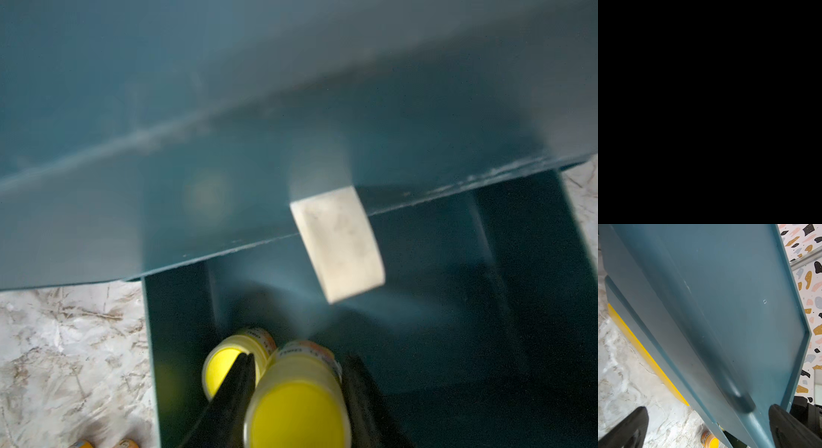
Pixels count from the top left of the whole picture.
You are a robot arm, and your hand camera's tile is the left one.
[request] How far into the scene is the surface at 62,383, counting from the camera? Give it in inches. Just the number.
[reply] 10.7
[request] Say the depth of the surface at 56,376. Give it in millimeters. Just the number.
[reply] 273
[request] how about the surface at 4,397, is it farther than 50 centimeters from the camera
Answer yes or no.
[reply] no
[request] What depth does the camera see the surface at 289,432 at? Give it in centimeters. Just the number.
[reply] 6.0
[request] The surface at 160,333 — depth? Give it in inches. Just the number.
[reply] 4.9
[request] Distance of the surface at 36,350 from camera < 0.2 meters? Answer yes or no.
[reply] no
